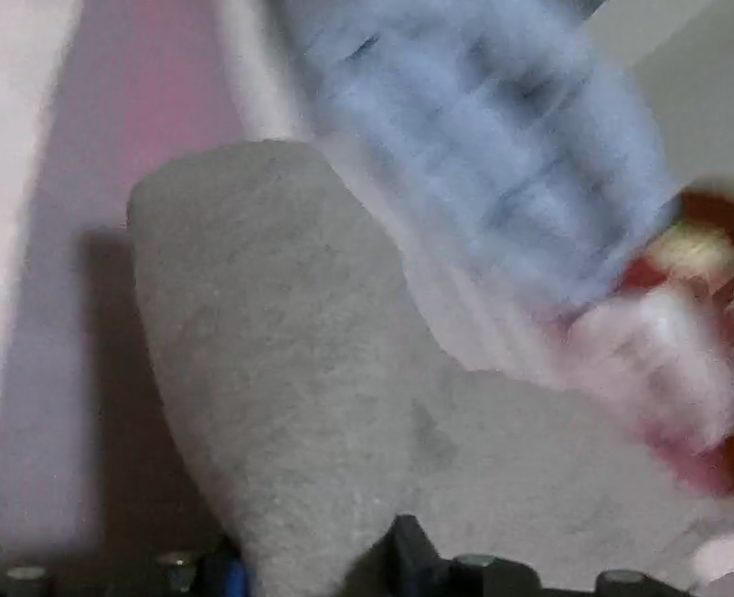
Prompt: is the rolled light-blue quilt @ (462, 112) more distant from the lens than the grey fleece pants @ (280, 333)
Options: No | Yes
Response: Yes

